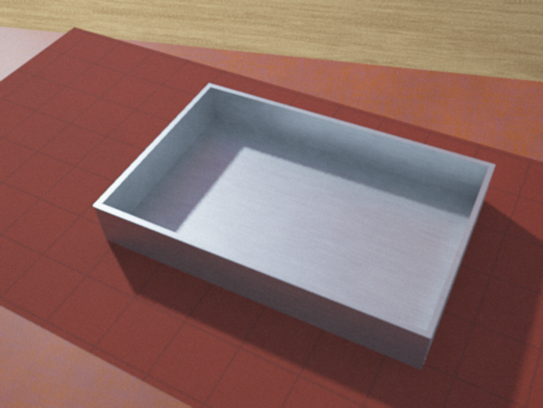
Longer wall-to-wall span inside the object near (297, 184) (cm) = 17.1
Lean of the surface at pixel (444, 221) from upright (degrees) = 90
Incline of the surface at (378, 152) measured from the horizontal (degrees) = 90
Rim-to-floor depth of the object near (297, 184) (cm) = 2.4
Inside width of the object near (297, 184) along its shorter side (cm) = 10.9
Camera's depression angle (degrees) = 47
